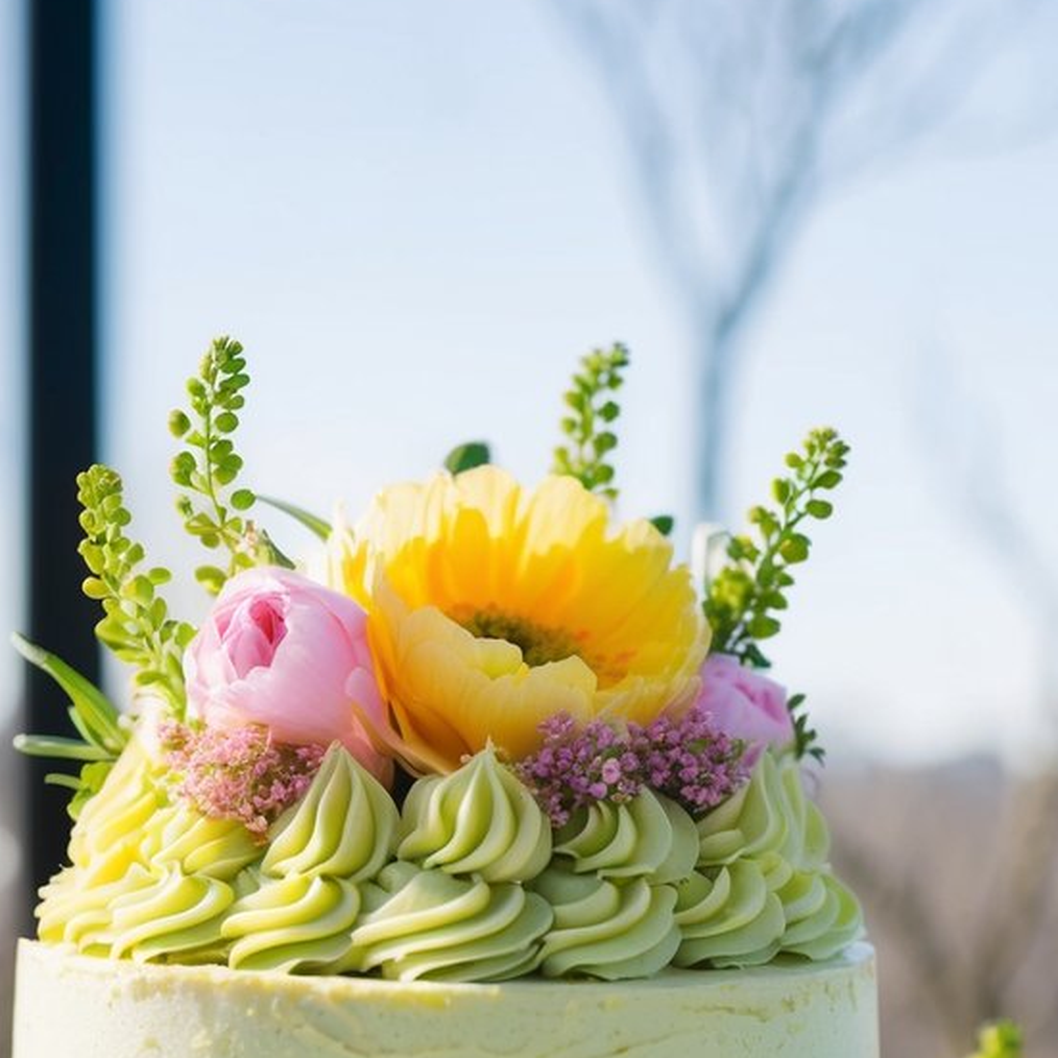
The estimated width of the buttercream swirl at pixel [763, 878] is 2.9 cm.
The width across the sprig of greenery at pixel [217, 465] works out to 1.3 cm.
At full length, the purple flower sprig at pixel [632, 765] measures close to 4.2 cm.
